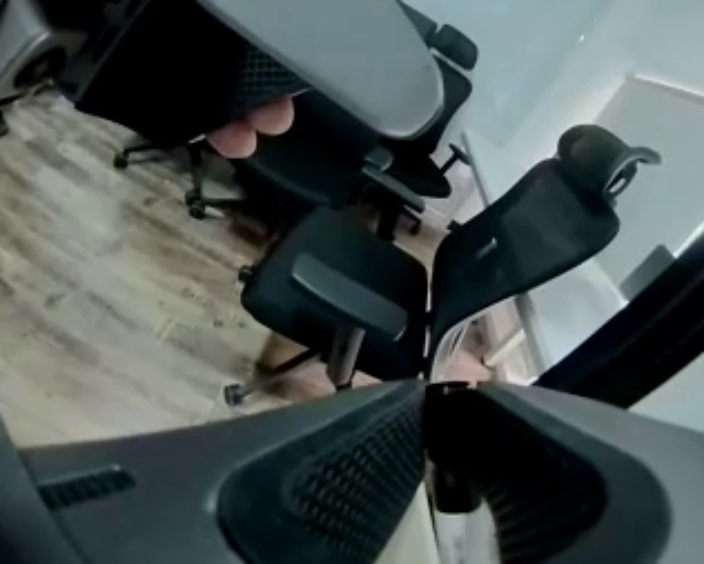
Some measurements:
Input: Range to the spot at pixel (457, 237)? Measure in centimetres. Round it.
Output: 101 cm
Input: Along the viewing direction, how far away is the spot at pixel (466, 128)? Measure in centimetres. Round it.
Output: 199 cm
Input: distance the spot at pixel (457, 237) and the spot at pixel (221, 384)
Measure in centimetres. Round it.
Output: 89 cm
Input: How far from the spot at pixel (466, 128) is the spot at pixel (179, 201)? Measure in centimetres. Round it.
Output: 175 cm
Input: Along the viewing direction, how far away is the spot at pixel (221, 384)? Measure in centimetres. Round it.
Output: 111 cm
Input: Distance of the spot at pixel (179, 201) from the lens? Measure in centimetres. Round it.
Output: 147 cm
